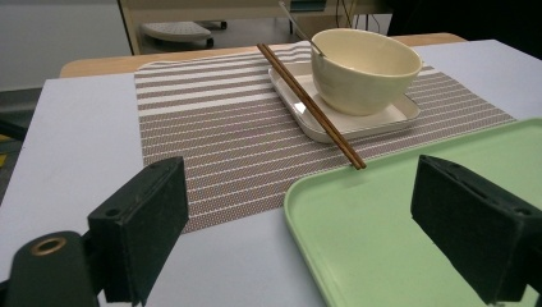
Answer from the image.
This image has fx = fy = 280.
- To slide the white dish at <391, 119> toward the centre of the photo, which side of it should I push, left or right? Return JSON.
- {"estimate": "right"}
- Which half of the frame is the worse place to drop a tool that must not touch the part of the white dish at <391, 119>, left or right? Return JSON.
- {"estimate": "right"}
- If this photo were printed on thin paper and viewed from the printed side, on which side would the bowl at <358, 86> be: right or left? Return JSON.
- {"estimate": "right"}
